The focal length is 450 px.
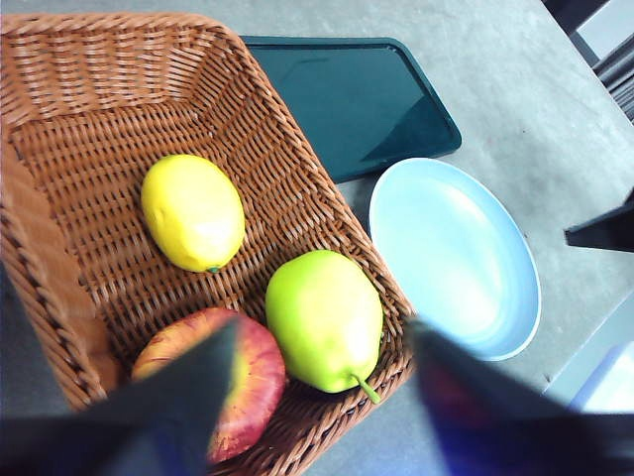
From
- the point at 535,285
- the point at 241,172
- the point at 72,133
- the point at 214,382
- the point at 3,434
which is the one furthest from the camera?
the point at 535,285

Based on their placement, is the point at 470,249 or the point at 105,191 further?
the point at 470,249

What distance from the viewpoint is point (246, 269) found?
1.038ft

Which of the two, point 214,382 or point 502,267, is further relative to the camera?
point 502,267

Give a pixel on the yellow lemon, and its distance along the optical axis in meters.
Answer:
[194, 211], 0.256 meters

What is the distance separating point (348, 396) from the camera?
0.834 ft

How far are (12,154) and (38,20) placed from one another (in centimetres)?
8.0

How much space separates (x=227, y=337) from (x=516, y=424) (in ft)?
0.209

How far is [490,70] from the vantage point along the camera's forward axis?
2.121 feet

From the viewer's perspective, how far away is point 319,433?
0.759 feet

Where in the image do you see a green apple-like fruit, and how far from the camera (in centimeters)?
(323, 317), 24.8 centimeters

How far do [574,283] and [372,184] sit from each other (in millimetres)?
277

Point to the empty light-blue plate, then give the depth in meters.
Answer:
[451,254], 0.440 meters

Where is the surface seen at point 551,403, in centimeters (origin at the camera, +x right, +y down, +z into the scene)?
(3.3, 2.4, 6.5)

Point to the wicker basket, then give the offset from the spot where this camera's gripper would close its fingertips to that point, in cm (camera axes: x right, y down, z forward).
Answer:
(98,70), offset (-15.2, -14.2, 17.9)

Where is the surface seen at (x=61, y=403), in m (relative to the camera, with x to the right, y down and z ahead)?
(-0.140, 0.088, 0.242)

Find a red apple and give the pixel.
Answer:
(254, 383)

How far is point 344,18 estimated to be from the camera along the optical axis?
1.727ft

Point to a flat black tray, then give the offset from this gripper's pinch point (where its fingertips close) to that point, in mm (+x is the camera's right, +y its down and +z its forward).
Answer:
[347,98], offset (22, -173, 339)

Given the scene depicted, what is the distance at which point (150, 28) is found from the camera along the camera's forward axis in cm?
30.6

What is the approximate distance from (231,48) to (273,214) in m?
0.127

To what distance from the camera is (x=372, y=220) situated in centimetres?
39.4

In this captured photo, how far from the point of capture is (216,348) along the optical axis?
0.308 ft
